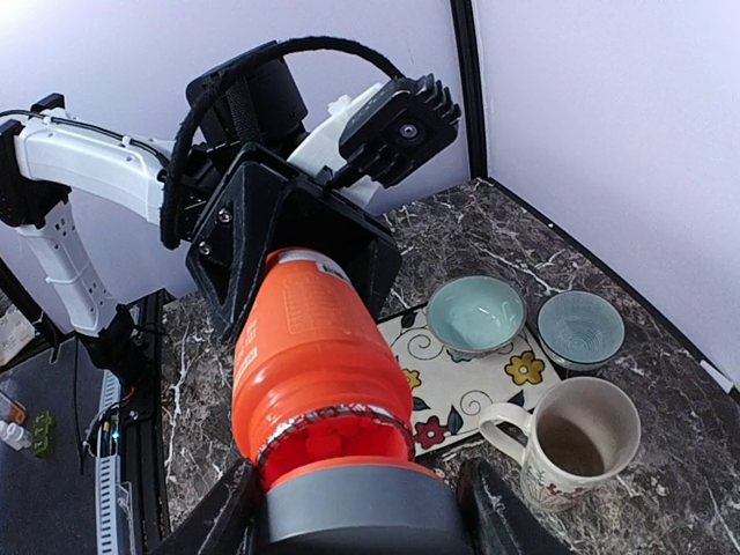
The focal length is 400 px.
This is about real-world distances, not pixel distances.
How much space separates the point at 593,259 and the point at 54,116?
73.8cm

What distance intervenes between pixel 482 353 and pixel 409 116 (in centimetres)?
32.8

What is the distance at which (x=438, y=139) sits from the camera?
164 mm

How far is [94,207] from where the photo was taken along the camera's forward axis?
0.604m

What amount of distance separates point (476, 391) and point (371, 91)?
37.7 cm

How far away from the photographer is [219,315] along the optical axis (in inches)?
5.81

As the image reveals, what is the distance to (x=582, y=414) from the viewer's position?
1.023 feet

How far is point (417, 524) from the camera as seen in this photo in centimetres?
6.4

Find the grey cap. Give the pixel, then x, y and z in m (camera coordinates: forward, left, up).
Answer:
(352, 509), at (0.065, 0.001, -0.043)

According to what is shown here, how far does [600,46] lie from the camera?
0.397 m

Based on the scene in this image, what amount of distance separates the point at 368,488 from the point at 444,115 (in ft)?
0.466

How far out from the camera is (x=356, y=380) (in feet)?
0.309

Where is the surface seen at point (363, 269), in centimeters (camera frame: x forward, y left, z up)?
(19.6, -0.2, 0.4)

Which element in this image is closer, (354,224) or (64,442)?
(354,224)

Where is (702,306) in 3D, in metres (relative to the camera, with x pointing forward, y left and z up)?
(0.393, -0.461, -0.038)

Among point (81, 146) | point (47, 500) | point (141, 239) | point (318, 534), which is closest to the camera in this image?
point (318, 534)

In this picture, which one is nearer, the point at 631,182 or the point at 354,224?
the point at 354,224

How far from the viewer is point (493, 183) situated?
0.802 metres
